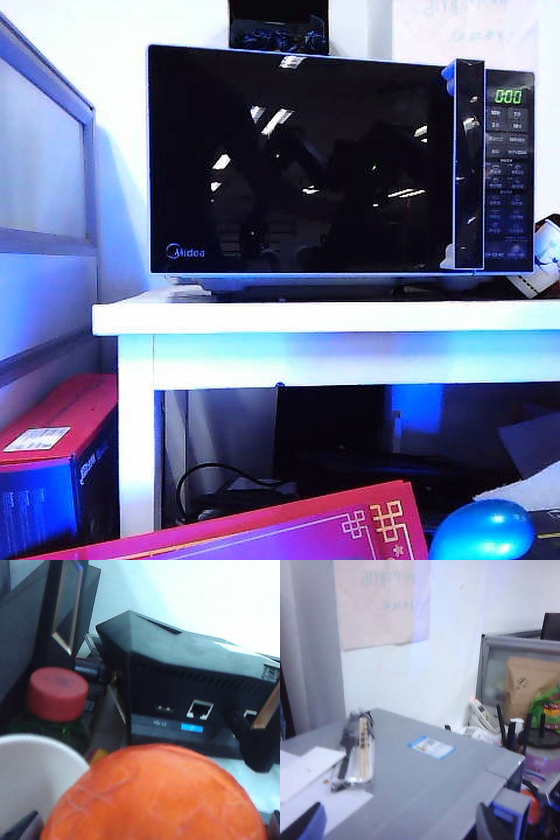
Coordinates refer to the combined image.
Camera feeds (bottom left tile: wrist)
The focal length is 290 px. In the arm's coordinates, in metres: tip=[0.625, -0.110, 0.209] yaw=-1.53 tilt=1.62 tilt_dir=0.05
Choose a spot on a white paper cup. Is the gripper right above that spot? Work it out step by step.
White paper cup: pixel (11, 772)
Spot straight below the gripper: (156, 814)
Offset right in the picture ≈ -0.059 m
Offset up in the picture ≈ 0.025 m
Picture right, in the arm's axes = (cos(yaw), sin(yaw)) = (cos(-1.53), sin(-1.53)) = (0.041, -0.999)
Picture up, in the arm's axes = (-sin(yaw), cos(yaw)) = (0.999, 0.041)
Move = offset right × picture right + offset up × picture up = -0.059 × (0.041, -0.999) + 0.025 × (0.999, 0.041) = (0.023, 0.060) m
Target = tip + move = (0.625, -0.110) + (0.023, 0.060) = (0.648, -0.050) m
Distance to move = √(0.023² + 0.060²) = 0.064 m
Lined up (within 0.02 m)? 0.064 ≥ 0.02, so no
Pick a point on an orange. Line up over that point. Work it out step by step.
Orange: pixel (154, 804)
Spot straight below the gripper: (156, 814)
Offset right in the picture ≈ -0.002 m
Offset up in the picture ≈ -0.012 m (measured parallel to the ground, though from here the point appears above the landing spot)
Picture right, in the arm's axes = (cos(yaw), sin(yaw)) = (cos(-1.53), sin(-1.53)) = (0.041, -0.999)
Picture up, in the arm's axes = (-sin(yaw), cos(yaw)) = (0.999, 0.041)
Move = offset right × picture right + offset up × picture up = -0.002 × (0.041, -0.999) + (-0.012) × (0.999, 0.041) = (-0.012, 0.002) m
Target = tip + move = (0.625, -0.110) + (-0.012, 0.002) = (0.613, -0.108) m
Distance to move = √((-0.012)² + 0.002²) = 0.012 m
Already lined up (within 0.02 m)? 0.012 < 0.02, so yes
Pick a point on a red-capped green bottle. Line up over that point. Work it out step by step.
Red-capped green bottle: pixel (57, 697)
Spot straight below the gripper: (156, 814)
Offset right in the picture ≈ -0.055 m
Offset up in the picture ≈ 0.061 m
Picture right, in the arm's axes = (cos(yaw), sin(yaw)) = (cos(-1.53), sin(-1.53)) = (0.041, -0.999)
Picture up, in the arm's axes = (-sin(yaw), cos(yaw)) = (0.999, 0.041)
Move = offset right × picture right + offset up × picture up = -0.055 × (0.041, -0.999) + 0.061 × (0.999, 0.041) = (0.059, 0.057) m
Target = tip + move = (0.625, -0.110) + (0.059, 0.057) = (0.684, -0.053) m
Distance to move = √(0.059² + 0.057²) = 0.082 m
Already lined up (within 0.02 m)? 0.082 ≥ 0.02, so no
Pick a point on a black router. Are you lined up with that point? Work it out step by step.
Black router: pixel (193, 686)
Spot straight below the gripper: (156, 814)
Offset right in the picture ≈ 0.014 m
Offset up in the picture ≈ 0.099 m
Picture right, in the arm's axes = (cos(yaw), sin(yaw)) = (cos(-1.53), sin(-1.53)) = (0.041, -0.999)
Picture up, in the arm's axes = (-sin(yaw), cos(yaw)) = (0.999, 0.041)
Move = offset right × picture right + offset up × picture up = 0.014 × (0.041, -0.999) + 0.099 × (0.999, 0.041) = (0.099, -0.010) m
Target = tip + move = (0.625, -0.110) + (0.099, -0.010) = (0.724, -0.120) m
Distance to move = √(0.099² + (-0.010)²) = 0.100 m
Lined up (within 0.02 m)? 0.100 ≥ 0.02, so no
